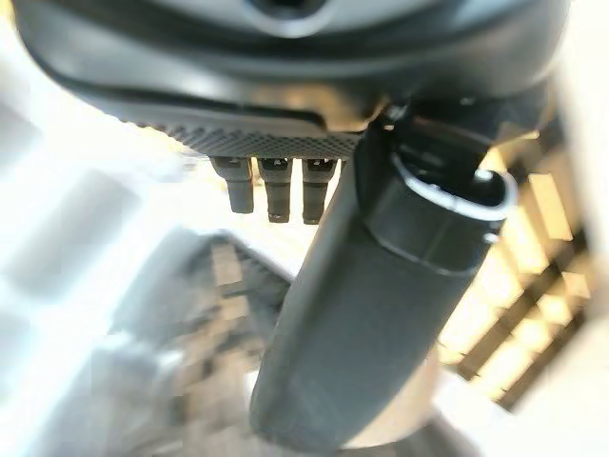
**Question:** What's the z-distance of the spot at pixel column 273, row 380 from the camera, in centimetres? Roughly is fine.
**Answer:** 8 cm, roughly.

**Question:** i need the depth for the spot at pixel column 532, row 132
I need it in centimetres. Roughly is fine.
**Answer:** About 5 cm from the camera.

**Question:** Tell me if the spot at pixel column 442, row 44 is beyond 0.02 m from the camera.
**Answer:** Yes.

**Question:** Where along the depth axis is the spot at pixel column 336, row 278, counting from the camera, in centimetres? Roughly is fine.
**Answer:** That's 6 cm.

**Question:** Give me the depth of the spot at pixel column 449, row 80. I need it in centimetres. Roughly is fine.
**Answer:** Roughly 5 cm from the viewpoint.

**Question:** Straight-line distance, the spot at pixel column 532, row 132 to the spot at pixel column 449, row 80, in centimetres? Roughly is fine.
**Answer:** I'd say 2 cm.

